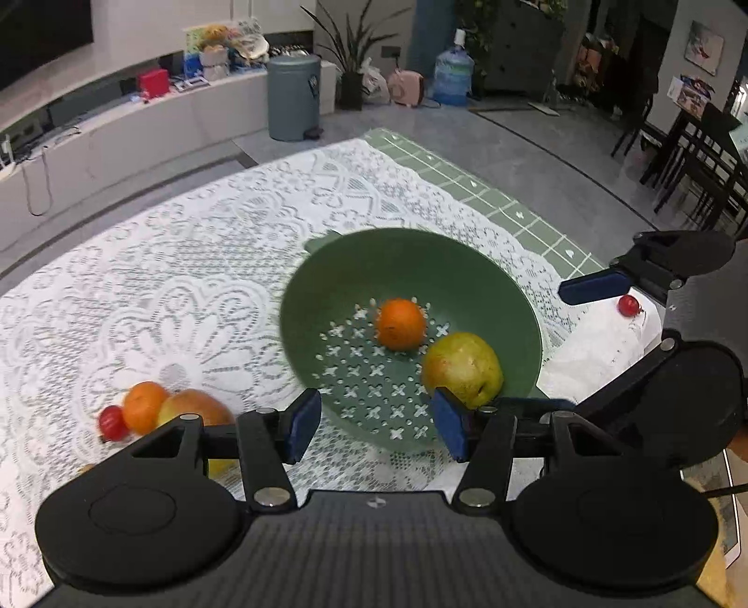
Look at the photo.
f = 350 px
[request] where is the green colander relative to the camera? answer as x, y, z in inches, using x right, y down, z forward.
[reply] (-0.1, 2.7, 11.8)
